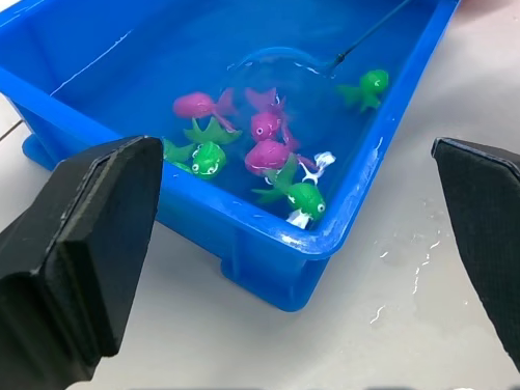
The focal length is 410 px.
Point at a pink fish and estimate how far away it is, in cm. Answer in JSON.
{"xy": [196, 105], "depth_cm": 24.0}
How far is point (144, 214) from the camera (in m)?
0.083
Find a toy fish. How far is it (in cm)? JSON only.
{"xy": [374, 82], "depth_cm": 26.1}
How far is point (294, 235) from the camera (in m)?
0.151
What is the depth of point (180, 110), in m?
0.243
